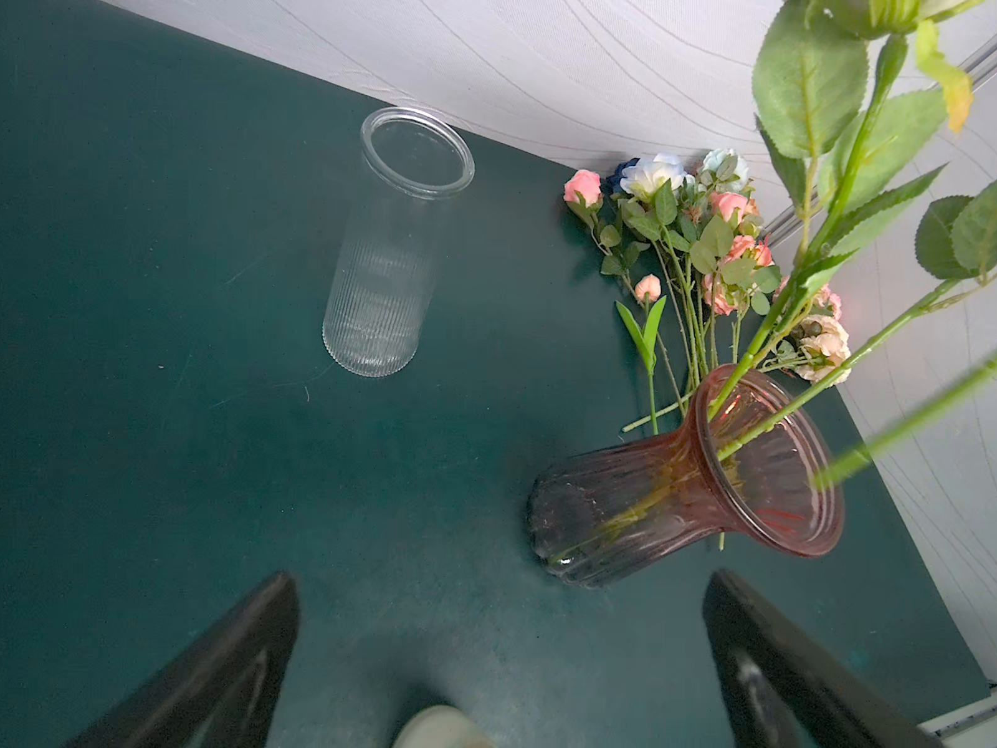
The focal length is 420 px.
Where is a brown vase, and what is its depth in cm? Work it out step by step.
Pixel: (629, 502)
Opposite edges: (530, 493), (828, 453)
Size in the image = sqrt((828 - 530)^2 + (493 - 453)^2) = 301 px
True size ≈ 21.4 cm
Depth = focal length * true size / size in the image = 420 * 21.4 / 301 = 29.9 cm
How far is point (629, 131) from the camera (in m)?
0.633
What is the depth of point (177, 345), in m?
0.327
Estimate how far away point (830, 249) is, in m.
0.182
